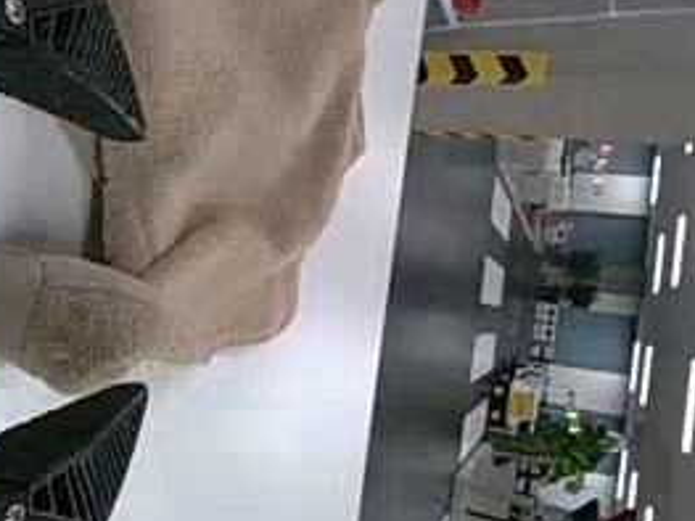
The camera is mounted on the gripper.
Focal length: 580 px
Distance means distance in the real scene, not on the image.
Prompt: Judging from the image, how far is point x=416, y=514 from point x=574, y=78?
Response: 3.82 meters

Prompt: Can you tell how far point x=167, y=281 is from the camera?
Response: 0.24 meters

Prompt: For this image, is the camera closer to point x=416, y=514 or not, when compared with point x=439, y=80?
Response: no

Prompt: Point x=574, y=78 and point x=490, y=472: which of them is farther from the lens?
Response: point x=490, y=472

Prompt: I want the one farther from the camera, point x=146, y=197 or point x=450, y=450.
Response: point x=450, y=450

